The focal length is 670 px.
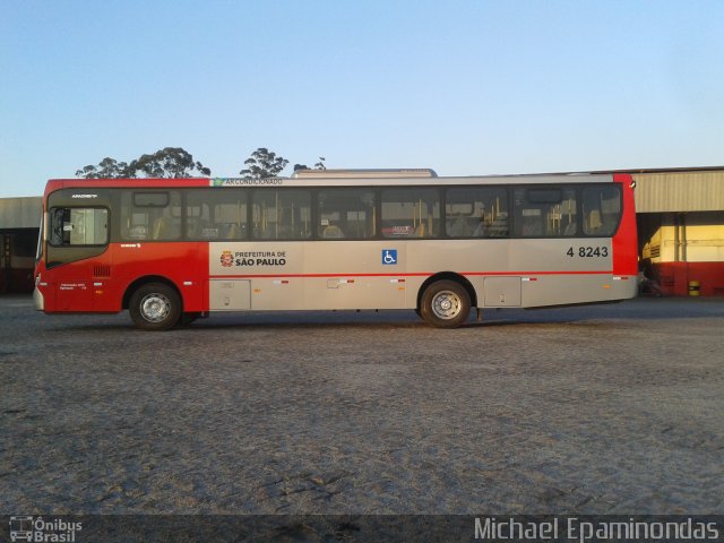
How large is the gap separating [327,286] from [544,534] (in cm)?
1089

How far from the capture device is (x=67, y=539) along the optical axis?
11.2ft

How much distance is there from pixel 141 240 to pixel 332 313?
24.5 ft

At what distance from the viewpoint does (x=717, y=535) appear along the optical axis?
3.39 metres

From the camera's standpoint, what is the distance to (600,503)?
381 cm

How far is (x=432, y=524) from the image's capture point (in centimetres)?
353

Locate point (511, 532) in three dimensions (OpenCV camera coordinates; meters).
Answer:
(0.78, 1.35, 3.45)

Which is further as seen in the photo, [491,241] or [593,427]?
[491,241]

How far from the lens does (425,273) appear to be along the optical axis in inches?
559

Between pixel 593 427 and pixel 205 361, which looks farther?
pixel 205 361

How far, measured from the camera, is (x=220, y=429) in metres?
5.54

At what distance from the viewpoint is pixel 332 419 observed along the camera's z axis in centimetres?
591

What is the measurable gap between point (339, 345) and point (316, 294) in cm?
289

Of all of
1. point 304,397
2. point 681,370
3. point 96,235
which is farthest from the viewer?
point 96,235

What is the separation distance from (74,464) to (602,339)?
982cm

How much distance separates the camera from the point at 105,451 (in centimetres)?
487

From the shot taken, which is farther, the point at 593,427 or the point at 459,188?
the point at 459,188

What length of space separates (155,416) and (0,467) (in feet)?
5.34

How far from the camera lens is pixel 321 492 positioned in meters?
4.02

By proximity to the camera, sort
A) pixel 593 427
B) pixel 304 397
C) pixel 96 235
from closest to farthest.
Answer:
pixel 593 427 → pixel 304 397 → pixel 96 235

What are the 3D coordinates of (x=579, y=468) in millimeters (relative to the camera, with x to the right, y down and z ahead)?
(1452, 1316, 4441)

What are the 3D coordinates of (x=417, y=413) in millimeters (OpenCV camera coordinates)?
(514, 1303, 6113)

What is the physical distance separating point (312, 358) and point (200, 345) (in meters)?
2.59
